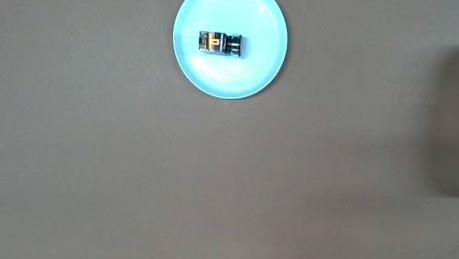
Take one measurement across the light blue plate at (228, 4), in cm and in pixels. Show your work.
Actual size ≈ 18.4 cm
Edges: (173, 38), (287, 38)
Size in the image = 287 − 173 = 114 px
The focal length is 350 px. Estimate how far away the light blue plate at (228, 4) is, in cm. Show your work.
Depth = focal length × actual size ÷ size in the image = 350 × 18.4 ÷ 114 = 56.5 cm
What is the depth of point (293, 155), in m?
0.620
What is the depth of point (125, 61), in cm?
59.4
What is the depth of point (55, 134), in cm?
62.7
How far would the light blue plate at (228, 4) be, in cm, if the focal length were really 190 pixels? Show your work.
Depth = focal length × actual size ÷ size in the image = 190 × 18.4 ÷ 114 = 30.7 cm
